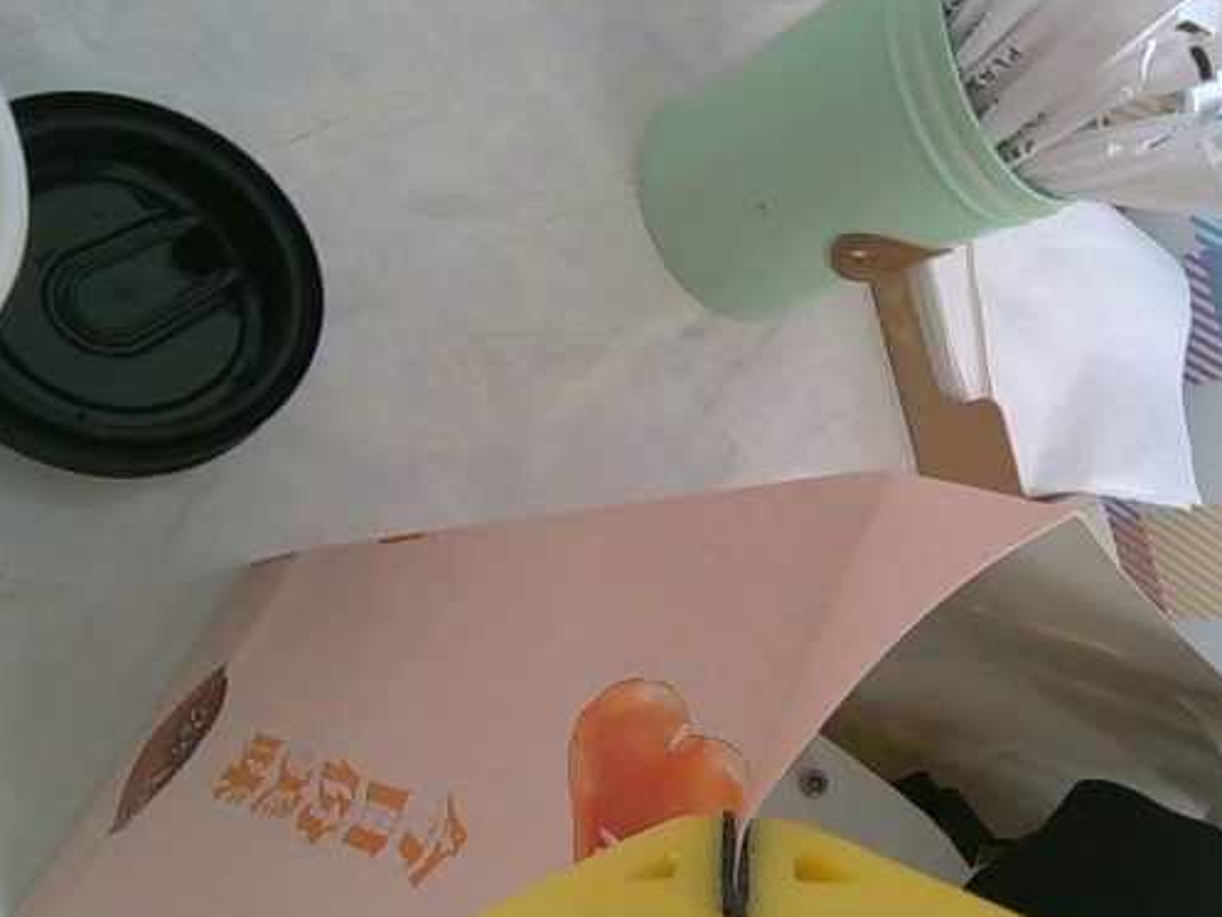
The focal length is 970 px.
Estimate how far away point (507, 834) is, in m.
0.127
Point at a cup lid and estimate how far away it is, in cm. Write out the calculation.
Pixel: (129, 283)
Endpoints: (115, 475), (185, 115)
Span in the image = sqrt((185 - 115)^2 + (475 - 115)^2) = 367 px
Real span ≈ 9.3 cm
Depth = focal length * real span / span in the image = 970 * 9.3 / 367 = 24.6 cm
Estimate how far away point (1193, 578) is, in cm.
71.4
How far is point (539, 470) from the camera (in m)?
0.364
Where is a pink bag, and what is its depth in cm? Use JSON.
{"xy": [448, 701], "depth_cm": 15.7}
